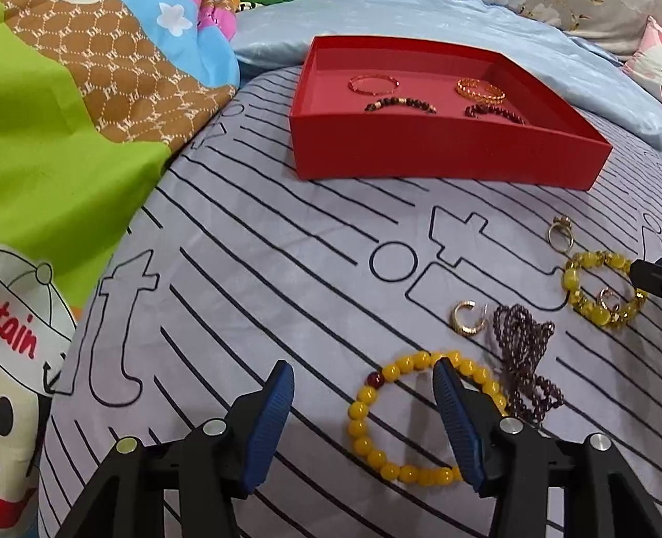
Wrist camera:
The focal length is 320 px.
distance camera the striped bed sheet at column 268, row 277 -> Approx. 16.1 cm
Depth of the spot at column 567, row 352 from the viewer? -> Approx. 12.6 cm
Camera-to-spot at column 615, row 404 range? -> Approx. 10.4 cm
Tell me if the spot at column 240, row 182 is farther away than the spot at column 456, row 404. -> Yes
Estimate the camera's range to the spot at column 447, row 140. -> Approx. 17.7 cm
